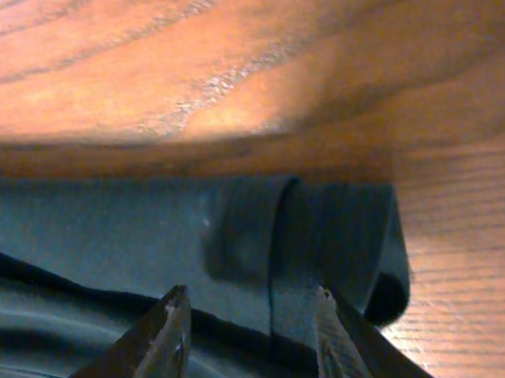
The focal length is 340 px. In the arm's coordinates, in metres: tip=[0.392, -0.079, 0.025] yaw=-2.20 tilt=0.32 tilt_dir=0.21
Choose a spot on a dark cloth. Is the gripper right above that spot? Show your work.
Dark cloth: pixel (53, 256)
Spot straight below the gripper: (268, 275)
Offset right in the image ≈ -0.096 m
Offset up in the image ≈ -0.007 m, ignoring height (the point only appears above the landing spot because of the viewpoint)
Image right, in the arm's axes = (cos(yaw), sin(yaw)) = (cos(-2.20), sin(-2.20)) = (-0.589, -0.808)
Image up, in the arm's axes = (-sin(yaw), cos(yaw)) = (0.808, -0.589)
Move = offset right · image right + offset up · image up = -0.096 · (-0.589, -0.808) + (-0.007) · (0.808, -0.589) = (0.051, 0.082) m
New position = tip + move = (0.392, -0.079) + (0.051, 0.082) = (0.443, 0.003) m
Length of the move = √(0.051² + 0.082²) = 0.097 m
Lined up (within 0.02 m)? 0.097 ≥ 0.02, so no
